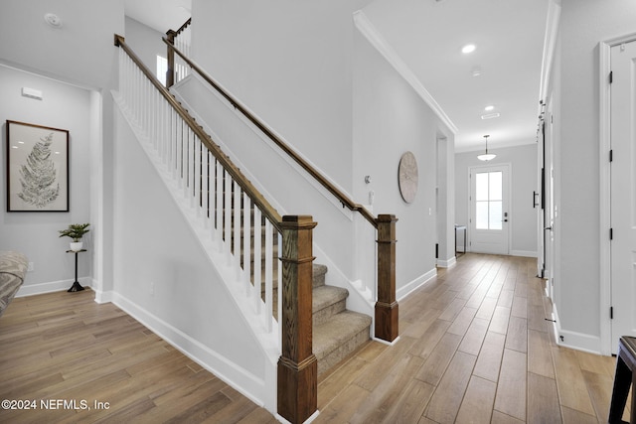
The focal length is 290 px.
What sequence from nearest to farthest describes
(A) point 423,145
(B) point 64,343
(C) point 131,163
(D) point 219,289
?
(D) point 219,289
(B) point 64,343
(C) point 131,163
(A) point 423,145

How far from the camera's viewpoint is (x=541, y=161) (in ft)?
14.5

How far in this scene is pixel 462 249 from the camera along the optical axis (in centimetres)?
791

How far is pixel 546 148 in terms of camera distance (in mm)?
3762

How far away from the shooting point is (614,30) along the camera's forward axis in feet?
6.91

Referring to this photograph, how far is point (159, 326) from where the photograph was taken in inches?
99.8

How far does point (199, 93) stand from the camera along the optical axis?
4.03m

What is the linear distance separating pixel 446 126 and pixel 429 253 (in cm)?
268

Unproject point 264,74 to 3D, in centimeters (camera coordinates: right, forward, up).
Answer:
(-60, 327, 156)

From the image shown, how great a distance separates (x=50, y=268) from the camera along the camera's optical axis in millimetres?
3846

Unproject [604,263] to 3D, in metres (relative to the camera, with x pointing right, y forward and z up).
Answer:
(2.14, 2.14, -0.39)

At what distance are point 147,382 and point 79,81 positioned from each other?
337cm

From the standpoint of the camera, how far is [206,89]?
391 cm

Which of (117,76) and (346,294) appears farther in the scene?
(117,76)

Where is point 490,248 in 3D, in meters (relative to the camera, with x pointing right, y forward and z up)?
(4.55, 7.58, -0.97)

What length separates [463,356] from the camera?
7.03ft

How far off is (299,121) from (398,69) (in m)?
1.59

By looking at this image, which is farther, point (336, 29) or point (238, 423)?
point (336, 29)

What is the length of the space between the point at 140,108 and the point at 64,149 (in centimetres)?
188

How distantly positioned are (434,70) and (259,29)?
226 centimetres

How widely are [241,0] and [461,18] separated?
2.53 meters

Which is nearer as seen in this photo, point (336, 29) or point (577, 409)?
point (577, 409)

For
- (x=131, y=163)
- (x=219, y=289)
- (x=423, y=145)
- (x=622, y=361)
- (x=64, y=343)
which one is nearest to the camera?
(x=622, y=361)
